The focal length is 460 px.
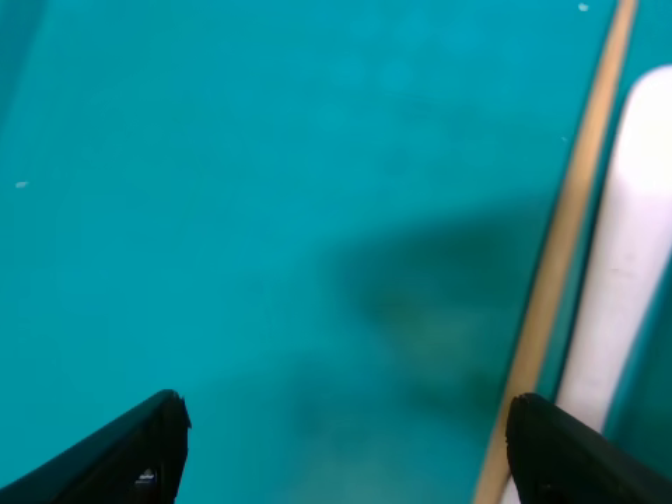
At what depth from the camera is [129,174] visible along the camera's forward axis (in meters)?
0.19

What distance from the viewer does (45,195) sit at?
0.21 m

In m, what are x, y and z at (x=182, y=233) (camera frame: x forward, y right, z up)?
(0.178, -0.059, 0.007)

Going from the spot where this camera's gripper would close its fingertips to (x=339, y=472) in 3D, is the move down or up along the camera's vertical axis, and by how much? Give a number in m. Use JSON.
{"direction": "down", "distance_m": 0.036}

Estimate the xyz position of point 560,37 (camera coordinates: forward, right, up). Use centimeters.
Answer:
(13.6, 6.9, 6.6)

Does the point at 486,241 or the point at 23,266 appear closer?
the point at 486,241

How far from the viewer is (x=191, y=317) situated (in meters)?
0.17

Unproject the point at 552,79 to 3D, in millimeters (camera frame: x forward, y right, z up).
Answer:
(136, 66, 53)

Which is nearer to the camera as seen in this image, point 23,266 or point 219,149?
point 219,149

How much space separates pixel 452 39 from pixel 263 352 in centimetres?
12.3

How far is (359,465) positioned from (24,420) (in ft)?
0.49

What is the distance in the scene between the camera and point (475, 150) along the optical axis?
14.2cm

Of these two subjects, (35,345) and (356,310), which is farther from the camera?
(35,345)

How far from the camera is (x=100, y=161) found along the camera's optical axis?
19.7 centimetres

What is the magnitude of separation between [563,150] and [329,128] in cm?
7.6

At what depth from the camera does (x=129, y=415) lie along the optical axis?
79 millimetres

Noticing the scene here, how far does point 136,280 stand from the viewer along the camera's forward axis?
0.18m

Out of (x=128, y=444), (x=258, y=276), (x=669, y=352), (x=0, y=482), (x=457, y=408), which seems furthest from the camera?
(x=0, y=482)

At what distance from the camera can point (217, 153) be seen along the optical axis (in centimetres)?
17.6

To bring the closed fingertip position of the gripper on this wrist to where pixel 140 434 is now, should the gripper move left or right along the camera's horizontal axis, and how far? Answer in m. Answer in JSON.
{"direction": "left", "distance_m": 0.034}

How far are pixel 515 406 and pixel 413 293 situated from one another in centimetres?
5.7

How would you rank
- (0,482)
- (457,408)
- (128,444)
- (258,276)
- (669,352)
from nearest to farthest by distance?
1. (128,444)
2. (669,352)
3. (457,408)
4. (258,276)
5. (0,482)

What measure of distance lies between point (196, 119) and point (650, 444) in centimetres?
18.2

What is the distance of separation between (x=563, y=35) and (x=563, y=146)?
0.04 m

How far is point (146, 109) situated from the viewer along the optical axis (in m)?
0.19

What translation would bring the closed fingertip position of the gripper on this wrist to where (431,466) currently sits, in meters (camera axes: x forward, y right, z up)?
(0.040, 0.027, -0.030)

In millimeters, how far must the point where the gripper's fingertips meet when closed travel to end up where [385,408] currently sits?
51
